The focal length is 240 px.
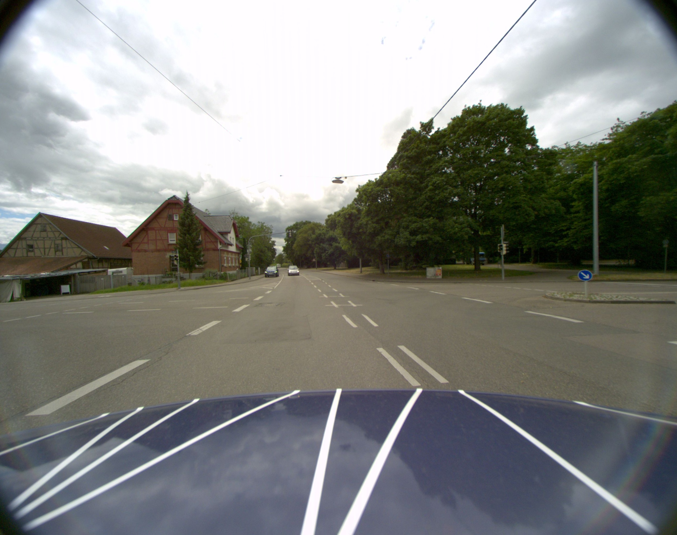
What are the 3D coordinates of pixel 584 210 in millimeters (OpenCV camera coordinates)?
(24636, -5971, 23886)

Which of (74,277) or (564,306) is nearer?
(564,306)

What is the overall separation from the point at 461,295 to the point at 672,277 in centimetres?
1794

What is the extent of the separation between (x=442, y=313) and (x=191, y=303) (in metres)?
12.1

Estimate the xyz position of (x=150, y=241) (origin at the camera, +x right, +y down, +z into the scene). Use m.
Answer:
(-22.96, -3.47, 28.76)

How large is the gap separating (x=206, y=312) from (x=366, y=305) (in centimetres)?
648

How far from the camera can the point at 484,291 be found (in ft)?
43.9

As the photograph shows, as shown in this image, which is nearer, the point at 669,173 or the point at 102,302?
the point at 102,302

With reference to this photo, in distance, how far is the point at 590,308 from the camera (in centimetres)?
822

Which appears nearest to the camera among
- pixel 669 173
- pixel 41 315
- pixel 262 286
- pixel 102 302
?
pixel 41 315

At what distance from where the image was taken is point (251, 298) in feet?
43.7

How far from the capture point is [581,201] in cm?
2425

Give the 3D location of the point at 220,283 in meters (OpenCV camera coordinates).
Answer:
(-12.54, 1.39, 25.05)

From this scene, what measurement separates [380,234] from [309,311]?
17.8 meters

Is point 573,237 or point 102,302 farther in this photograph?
point 573,237

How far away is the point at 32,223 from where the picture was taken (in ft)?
107

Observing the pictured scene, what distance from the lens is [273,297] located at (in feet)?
43.9

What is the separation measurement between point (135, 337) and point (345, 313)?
578 centimetres

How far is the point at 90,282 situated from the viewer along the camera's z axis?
28282 millimetres

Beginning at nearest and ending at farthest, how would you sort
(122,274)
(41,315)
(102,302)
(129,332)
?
(129,332), (41,315), (102,302), (122,274)

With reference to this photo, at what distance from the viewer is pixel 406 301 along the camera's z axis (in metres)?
10.7

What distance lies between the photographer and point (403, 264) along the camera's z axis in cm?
3723

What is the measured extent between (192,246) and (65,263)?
20954 millimetres
